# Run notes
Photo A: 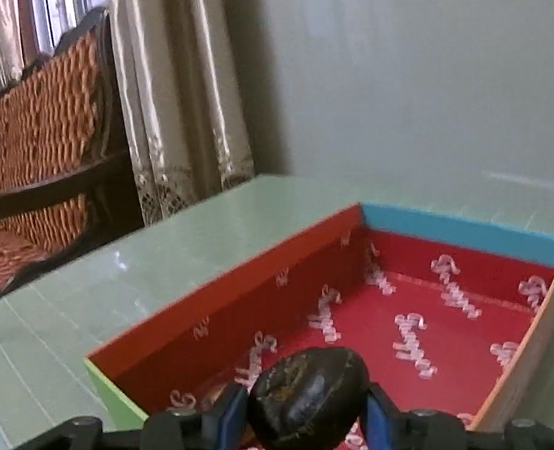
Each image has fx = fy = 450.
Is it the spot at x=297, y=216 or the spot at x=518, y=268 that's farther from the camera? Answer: The farther one is the spot at x=297, y=216.
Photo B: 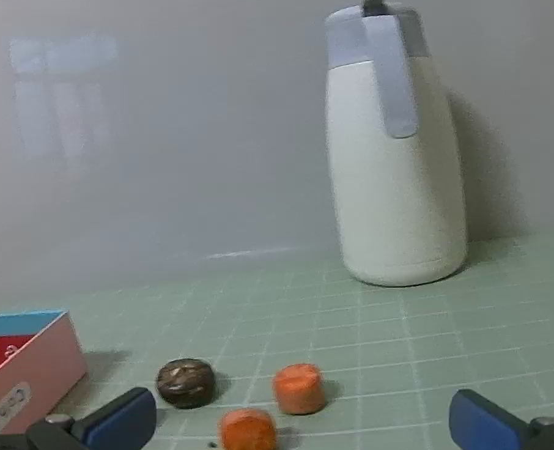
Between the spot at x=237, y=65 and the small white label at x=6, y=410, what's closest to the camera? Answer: That would be the small white label at x=6, y=410.
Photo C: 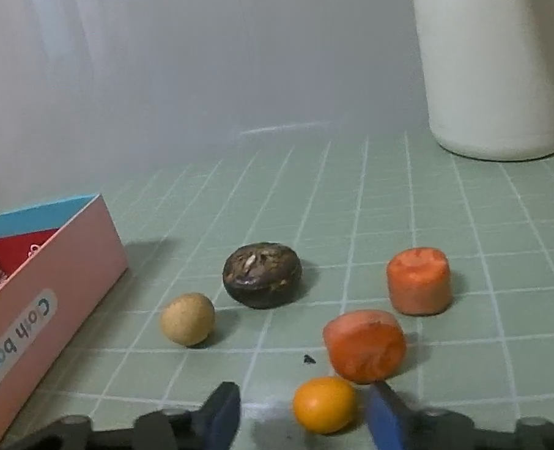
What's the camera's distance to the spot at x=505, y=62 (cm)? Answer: I'd estimate 29.2 cm.
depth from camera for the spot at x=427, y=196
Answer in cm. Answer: About 30.8 cm.
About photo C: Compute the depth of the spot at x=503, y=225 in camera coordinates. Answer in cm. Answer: Somewhere near 25.3 cm.
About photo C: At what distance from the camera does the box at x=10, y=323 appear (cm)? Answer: Looks like 20.4 cm.
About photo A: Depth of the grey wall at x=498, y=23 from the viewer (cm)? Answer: Approximately 44.7 cm.
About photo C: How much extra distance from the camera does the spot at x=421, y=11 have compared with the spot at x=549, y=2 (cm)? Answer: Around 6.0 cm deeper.
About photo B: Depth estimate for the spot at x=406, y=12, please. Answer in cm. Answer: 37.8 cm from the camera.
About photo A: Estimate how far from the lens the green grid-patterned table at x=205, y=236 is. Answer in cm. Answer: 50.5 cm, roughly.
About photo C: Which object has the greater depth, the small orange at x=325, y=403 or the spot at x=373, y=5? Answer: The spot at x=373, y=5, by depth.
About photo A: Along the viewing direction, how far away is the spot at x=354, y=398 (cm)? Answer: The camera is 11.5 cm from the spot at x=354, y=398.
